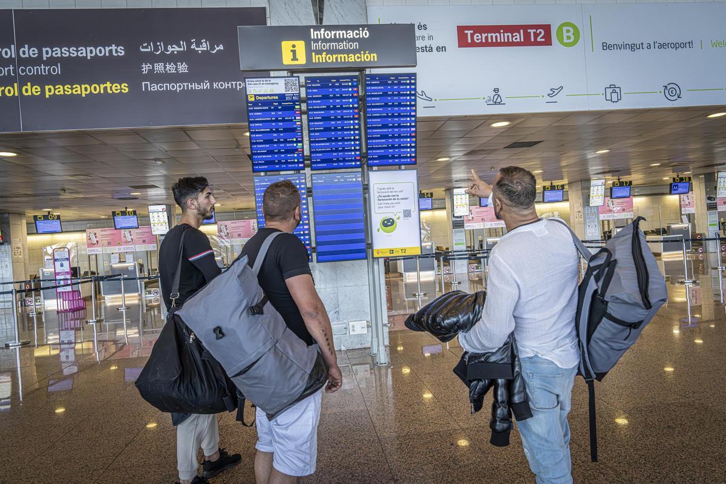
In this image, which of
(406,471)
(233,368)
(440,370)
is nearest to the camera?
(233,368)

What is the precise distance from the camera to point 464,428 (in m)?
3.21

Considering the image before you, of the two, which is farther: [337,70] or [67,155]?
[67,155]

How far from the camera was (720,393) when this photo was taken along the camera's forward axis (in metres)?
3.53

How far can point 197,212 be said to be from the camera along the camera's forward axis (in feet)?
8.52

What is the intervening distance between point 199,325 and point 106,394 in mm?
3683

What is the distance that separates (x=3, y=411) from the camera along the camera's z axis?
13.7 ft

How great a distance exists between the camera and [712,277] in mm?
10594

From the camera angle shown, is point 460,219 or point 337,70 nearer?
point 337,70

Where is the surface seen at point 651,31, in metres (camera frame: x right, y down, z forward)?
(3.89, -2.84, 6.22)

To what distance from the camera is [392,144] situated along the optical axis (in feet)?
16.1

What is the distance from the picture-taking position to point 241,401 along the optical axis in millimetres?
2133

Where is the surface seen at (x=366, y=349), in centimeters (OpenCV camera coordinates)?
(5, 130, 558)

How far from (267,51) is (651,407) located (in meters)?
4.27

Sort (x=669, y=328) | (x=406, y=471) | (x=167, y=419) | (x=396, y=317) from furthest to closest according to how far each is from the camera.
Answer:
(x=396, y=317) → (x=669, y=328) → (x=167, y=419) → (x=406, y=471)

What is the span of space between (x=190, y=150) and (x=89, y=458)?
22.0ft

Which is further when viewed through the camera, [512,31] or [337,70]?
[512,31]

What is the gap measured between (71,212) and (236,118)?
58.7 feet

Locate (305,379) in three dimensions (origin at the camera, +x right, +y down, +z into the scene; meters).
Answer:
(-0.23, 0.55, 1.84)

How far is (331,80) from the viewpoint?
485cm

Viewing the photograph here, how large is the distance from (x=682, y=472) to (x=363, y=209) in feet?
11.2

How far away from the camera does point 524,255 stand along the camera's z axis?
1646 mm

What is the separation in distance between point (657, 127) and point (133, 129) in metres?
9.57
